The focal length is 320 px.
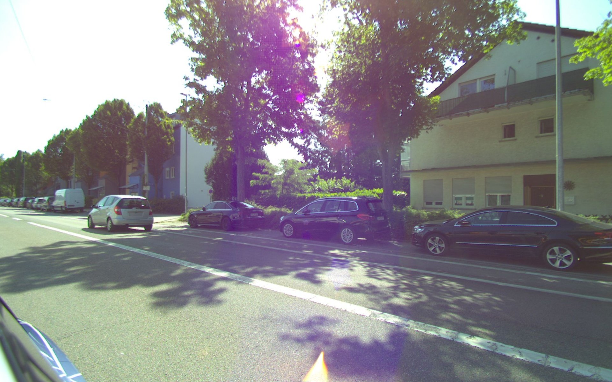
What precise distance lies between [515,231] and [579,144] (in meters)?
10.5

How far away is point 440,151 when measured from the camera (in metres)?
19.2

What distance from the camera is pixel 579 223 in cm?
697

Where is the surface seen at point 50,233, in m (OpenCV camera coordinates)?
(-10.55, 1.78, 13.37)

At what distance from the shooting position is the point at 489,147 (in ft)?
56.4

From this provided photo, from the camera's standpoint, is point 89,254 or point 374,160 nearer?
point 89,254

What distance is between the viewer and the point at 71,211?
36.1 metres

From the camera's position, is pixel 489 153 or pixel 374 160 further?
pixel 374 160

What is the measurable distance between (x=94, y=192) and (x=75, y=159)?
7.47 metres

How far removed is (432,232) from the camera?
897 centimetres

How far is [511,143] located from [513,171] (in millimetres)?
1399

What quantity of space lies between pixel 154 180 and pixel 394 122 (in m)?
28.4

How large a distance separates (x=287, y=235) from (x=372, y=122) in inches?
223

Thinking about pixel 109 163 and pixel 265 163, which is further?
pixel 109 163

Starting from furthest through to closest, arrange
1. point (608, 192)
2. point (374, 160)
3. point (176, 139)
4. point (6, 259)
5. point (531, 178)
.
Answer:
point (374, 160), point (176, 139), point (531, 178), point (608, 192), point (6, 259)

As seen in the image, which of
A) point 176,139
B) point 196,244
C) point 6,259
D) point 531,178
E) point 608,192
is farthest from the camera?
point 176,139

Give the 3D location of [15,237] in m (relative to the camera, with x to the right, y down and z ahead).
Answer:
(-10.73, 1.73, 11.95)

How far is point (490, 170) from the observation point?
17164 millimetres

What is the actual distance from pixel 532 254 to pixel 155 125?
105ft

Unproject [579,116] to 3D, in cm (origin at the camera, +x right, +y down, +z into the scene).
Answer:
(1260, -324, 1442)

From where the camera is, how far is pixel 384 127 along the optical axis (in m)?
12.5

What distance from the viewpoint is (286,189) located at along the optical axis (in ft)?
74.3

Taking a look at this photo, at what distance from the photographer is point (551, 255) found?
7192 mm
